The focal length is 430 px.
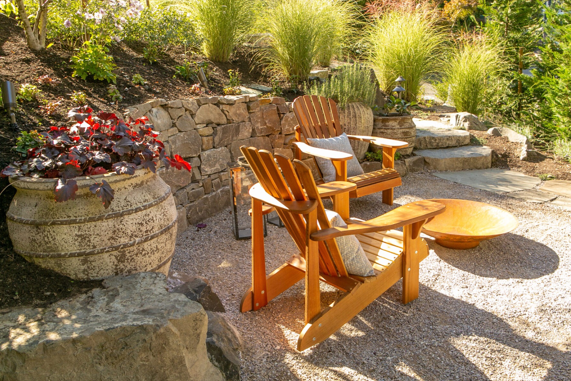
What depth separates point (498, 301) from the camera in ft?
8.10

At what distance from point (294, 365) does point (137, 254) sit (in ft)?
2.89

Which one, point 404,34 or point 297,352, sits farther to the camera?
point 404,34

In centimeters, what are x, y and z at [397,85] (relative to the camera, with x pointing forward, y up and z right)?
(543, 133, 142)

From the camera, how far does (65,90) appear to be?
10.2 ft

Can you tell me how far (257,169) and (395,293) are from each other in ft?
3.89

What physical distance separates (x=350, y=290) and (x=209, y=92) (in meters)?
2.61

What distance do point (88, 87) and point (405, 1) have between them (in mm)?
5318

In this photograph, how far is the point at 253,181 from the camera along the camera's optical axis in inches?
158

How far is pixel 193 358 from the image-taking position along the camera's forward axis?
63.8 inches

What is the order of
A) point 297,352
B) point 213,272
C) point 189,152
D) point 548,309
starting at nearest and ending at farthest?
1. point 297,352
2. point 548,309
3. point 213,272
4. point 189,152

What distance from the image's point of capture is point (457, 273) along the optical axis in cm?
282

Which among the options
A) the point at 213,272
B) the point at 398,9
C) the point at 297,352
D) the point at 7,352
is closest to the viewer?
the point at 7,352

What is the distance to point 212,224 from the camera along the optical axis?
366 centimetres

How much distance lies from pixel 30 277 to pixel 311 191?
1285mm

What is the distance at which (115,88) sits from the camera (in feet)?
10.8

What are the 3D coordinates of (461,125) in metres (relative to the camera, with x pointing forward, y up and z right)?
(6.03, 0.91, 2.47)

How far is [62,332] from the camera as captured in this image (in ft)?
4.93

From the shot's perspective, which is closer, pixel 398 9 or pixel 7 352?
pixel 7 352

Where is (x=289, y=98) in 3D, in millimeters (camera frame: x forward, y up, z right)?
(4757, 1009, 47)

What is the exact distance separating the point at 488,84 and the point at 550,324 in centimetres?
529

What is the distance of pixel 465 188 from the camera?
4.45 m

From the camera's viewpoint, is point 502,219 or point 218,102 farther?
point 218,102
